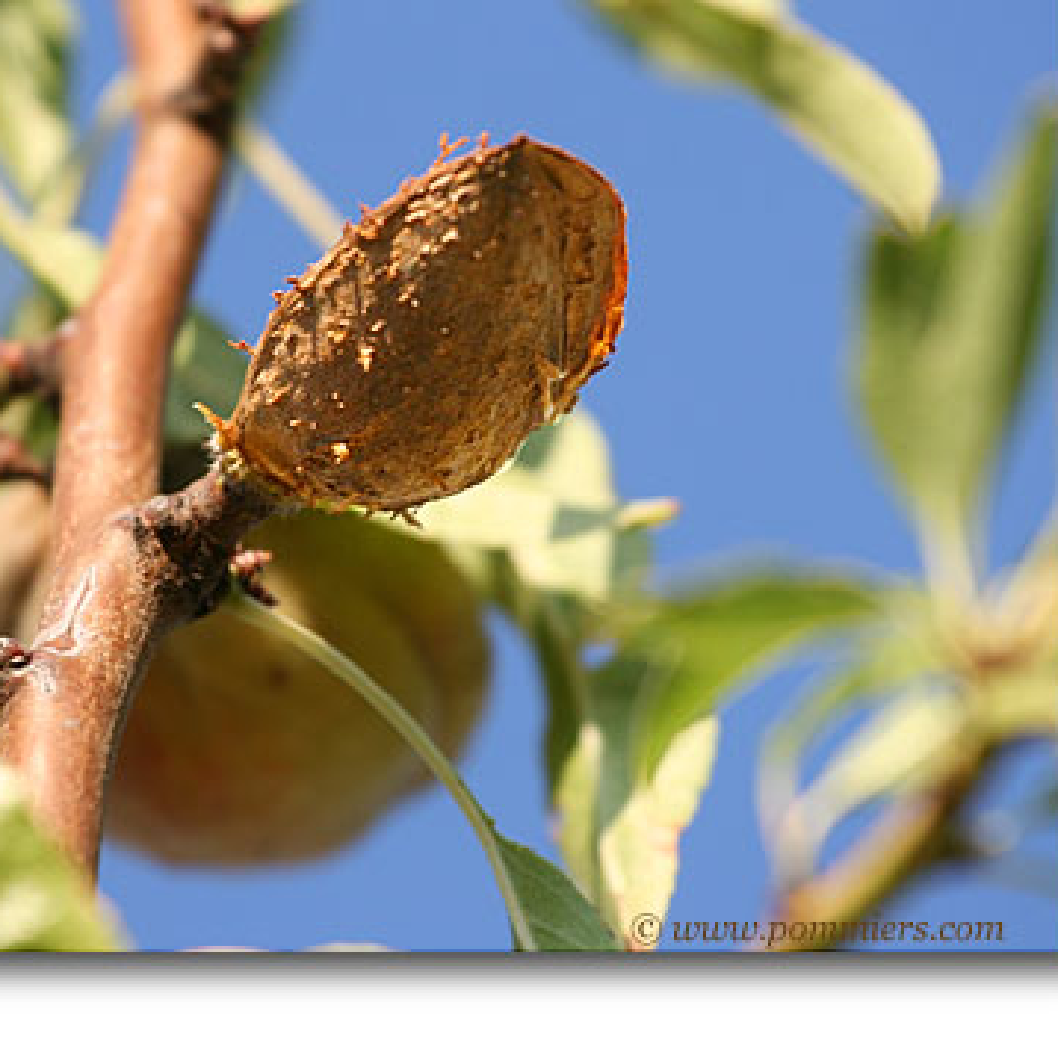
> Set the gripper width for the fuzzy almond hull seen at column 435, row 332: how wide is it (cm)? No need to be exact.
2 cm
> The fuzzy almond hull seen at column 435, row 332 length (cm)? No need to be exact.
3 cm
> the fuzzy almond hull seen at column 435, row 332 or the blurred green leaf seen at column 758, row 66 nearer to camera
the fuzzy almond hull
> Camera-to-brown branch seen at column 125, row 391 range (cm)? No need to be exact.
26 cm
